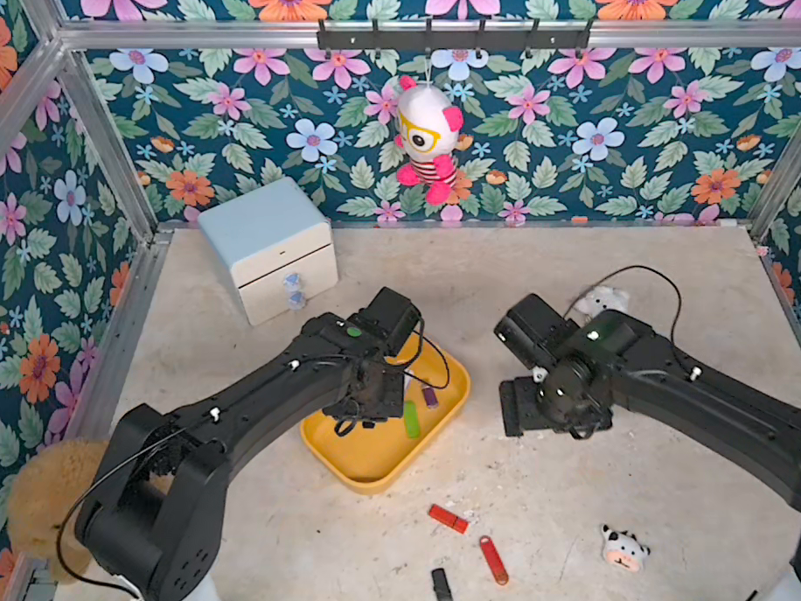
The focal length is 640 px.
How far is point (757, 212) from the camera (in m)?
1.226
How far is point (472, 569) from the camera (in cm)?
83.7
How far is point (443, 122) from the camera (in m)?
0.980
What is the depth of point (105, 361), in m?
1.093
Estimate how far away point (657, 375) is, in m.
0.552
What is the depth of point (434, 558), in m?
0.847
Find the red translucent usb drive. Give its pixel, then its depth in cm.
(495, 562), 84.4 cm
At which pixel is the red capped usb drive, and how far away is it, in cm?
(461, 526), 87.2 cm
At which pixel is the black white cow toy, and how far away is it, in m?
(623, 548), 0.829 m
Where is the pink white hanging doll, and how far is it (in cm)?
(431, 137), 99.0 cm
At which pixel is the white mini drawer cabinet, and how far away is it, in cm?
(266, 234), 100.2 cm
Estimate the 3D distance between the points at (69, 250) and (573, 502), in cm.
87.0
